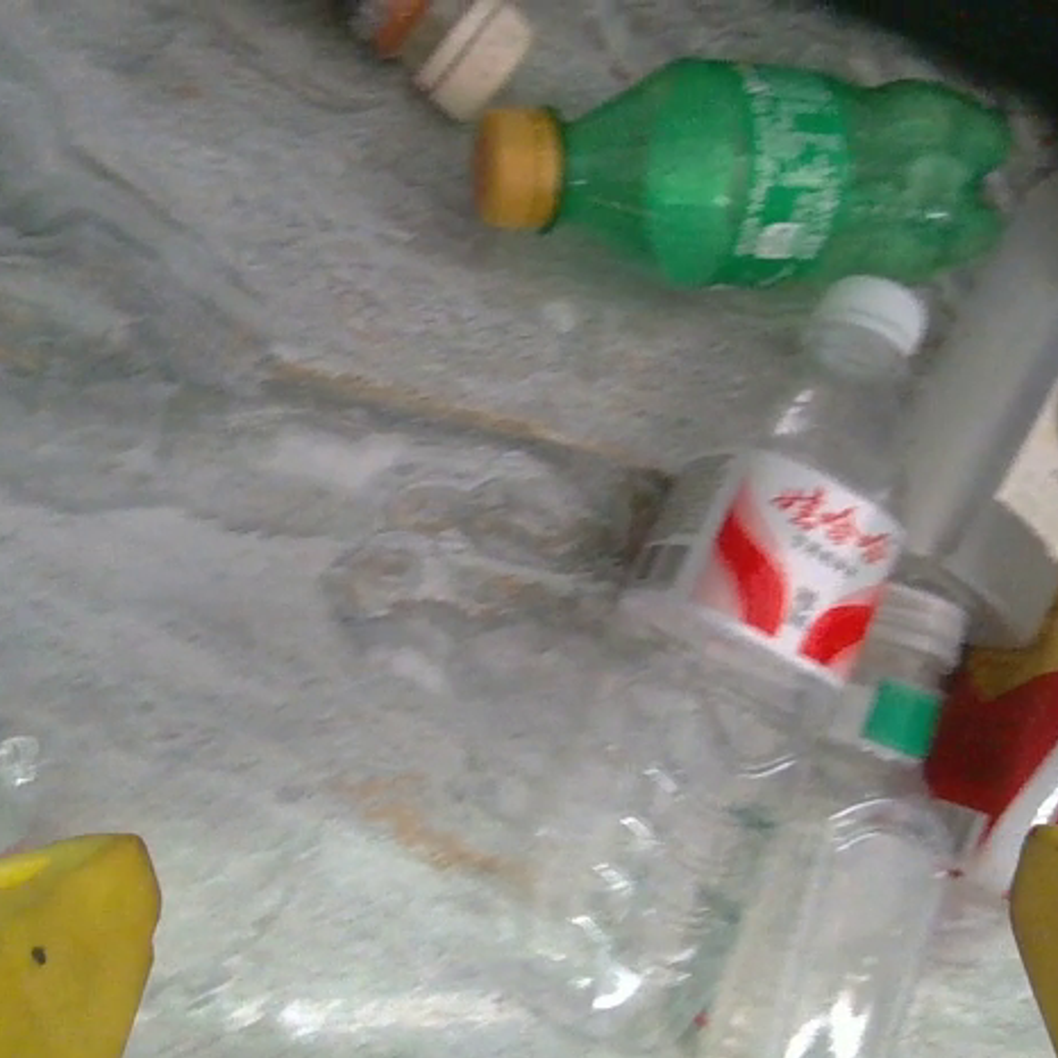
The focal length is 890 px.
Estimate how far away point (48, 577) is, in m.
0.227
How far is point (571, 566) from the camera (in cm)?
27.6
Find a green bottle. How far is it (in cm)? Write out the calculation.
Pixel: (754, 175)
Opposite edges: (742, 64), (742, 284)
Apparent size = 284 - 64 = 220 px
Actual size ≈ 5.6 cm
Depth = focal length * actual size / apparent size = 890 * 5.6 / 220 = 22.7 cm
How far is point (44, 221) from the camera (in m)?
0.227
